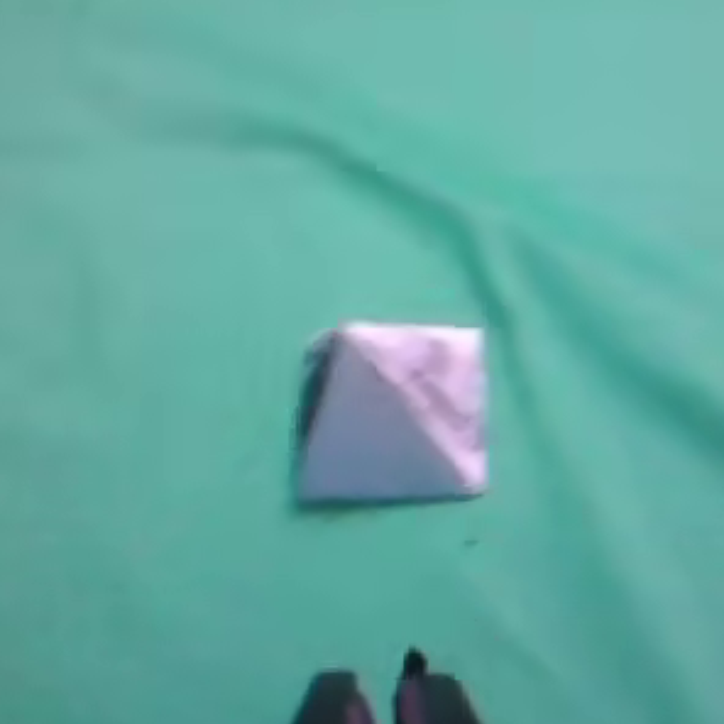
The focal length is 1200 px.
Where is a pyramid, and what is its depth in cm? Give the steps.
Position in the image: (395, 395)
Endpoints: (304, 413), (483, 413)
Span in the image = 483 - 304 = 179 px
Real span ≈ 5.6 cm
Depth = focal length * real span / span in the image = 1200 * 5.6 / 179 = 37.5 cm
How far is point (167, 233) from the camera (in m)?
0.44
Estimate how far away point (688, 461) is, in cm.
35.5
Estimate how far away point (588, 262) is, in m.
0.39
